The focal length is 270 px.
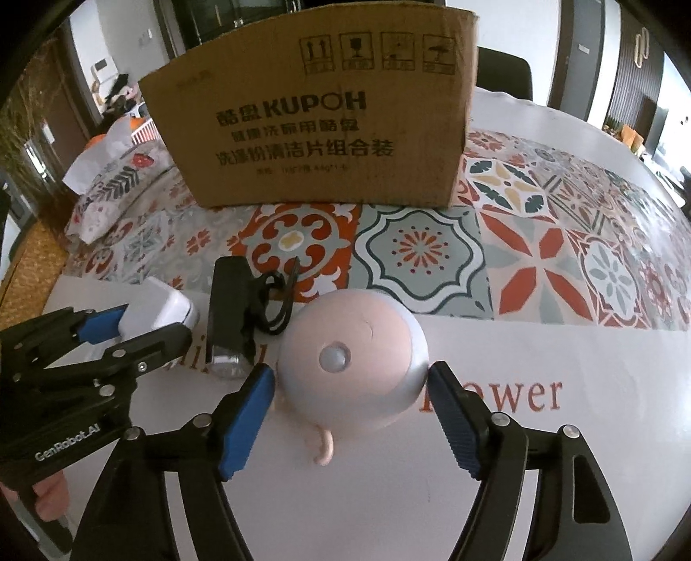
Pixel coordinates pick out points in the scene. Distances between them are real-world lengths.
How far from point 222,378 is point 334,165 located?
15.5cm

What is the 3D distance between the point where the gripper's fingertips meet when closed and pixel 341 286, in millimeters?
55

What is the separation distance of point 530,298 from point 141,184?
0.463 metres

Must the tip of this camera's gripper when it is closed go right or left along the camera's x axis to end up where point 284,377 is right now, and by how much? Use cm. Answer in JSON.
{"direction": "left", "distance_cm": 2.9}

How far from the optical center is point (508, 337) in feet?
0.439

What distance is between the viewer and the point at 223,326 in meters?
0.125

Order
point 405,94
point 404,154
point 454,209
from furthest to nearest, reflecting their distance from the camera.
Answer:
point 454,209
point 404,154
point 405,94

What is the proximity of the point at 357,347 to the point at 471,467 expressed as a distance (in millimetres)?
64

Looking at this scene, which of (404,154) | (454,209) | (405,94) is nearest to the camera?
(405,94)

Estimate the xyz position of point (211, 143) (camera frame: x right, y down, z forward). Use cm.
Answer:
(-10.3, -11.4, 15.5)

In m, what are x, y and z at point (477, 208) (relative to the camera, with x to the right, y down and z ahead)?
(0.103, -0.071, 0.189)

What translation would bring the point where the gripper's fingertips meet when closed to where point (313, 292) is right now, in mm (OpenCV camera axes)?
(-23, -39, 33)

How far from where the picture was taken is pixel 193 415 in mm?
127

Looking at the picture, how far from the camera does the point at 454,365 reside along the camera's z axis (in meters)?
0.130

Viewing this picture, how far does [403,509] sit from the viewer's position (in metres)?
0.095

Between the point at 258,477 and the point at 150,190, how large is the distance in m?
0.386

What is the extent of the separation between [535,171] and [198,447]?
1.153 ft

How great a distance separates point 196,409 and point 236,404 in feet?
0.253

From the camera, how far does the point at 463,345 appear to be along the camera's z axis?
5.33 inches

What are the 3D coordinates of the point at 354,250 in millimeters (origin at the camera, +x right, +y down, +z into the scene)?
(3, -31, 177)

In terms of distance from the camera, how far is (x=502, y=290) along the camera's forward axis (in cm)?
15.0

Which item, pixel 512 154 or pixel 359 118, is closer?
pixel 359 118

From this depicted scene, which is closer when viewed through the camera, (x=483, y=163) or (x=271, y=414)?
(x=271, y=414)

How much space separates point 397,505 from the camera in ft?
0.317

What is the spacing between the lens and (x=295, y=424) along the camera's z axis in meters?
0.123

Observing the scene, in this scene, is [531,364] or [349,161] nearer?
[531,364]

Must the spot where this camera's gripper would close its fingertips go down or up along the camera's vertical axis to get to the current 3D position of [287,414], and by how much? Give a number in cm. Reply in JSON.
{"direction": "down", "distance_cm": 2.4}
